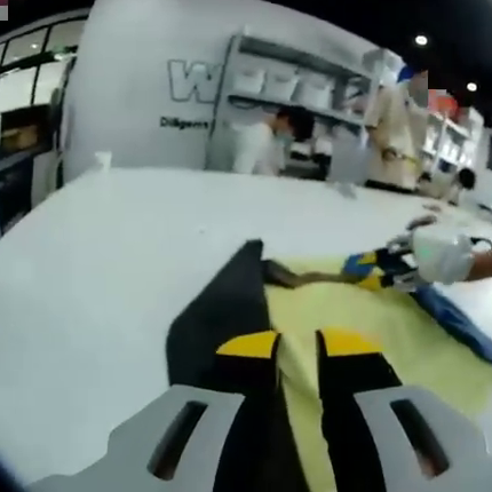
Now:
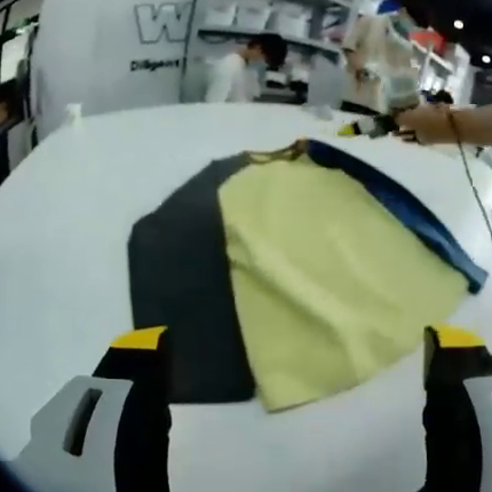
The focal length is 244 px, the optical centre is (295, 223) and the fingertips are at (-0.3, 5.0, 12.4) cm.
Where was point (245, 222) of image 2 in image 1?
[292, 331]
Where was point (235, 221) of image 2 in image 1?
[283, 330]
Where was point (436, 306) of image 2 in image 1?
[466, 396]
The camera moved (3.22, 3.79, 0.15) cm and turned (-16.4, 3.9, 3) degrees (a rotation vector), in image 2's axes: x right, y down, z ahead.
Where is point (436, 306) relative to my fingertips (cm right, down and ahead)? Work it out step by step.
Match in image 1: (466, 396)
Lens distortion: too large to triangulate
Estimated depth ≈ 24.5 cm
Right of the camera ≈ 16.9 cm
Down from the camera ≈ 9.9 cm
From the fingertips = (right, down, depth) − fingertips = (16.9, 9.9, 24.5) − (-0.3, 5.0, 12.4) = (17.2, 4.9, 12.1) cm
Between the fingers? no
